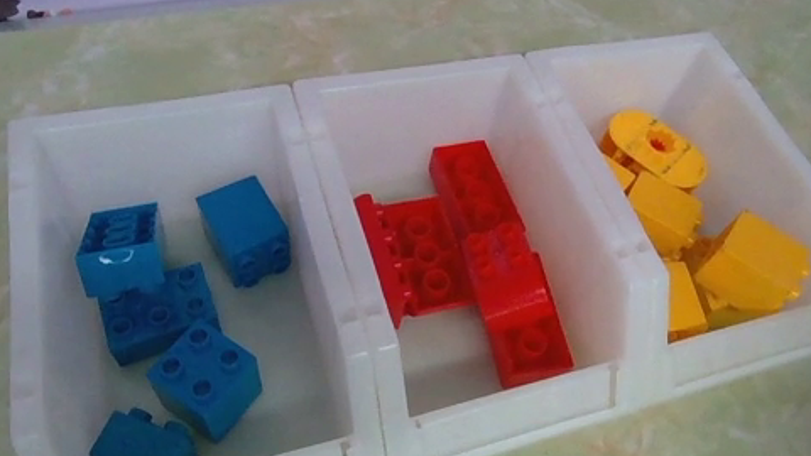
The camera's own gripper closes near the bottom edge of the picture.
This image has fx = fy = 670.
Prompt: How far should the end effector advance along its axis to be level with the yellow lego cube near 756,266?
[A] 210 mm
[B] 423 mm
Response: [A] 210 mm

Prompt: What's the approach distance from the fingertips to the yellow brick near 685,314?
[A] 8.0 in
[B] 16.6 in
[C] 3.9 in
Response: [A] 8.0 in

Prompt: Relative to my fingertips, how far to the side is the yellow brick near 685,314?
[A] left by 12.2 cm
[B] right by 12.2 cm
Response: [B] right by 12.2 cm

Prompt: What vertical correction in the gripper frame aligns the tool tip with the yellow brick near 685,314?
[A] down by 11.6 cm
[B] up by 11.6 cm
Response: [A] down by 11.6 cm

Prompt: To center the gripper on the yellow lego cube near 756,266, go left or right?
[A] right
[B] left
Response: [A] right

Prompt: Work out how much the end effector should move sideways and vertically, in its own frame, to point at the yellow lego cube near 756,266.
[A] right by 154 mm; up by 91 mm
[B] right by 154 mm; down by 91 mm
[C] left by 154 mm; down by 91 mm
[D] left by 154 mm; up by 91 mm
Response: [B] right by 154 mm; down by 91 mm

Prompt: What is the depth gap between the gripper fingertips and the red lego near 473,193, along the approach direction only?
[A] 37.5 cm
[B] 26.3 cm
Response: [B] 26.3 cm

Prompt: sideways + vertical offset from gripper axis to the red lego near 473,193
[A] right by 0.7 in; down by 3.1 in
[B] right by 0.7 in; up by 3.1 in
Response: [A] right by 0.7 in; down by 3.1 in

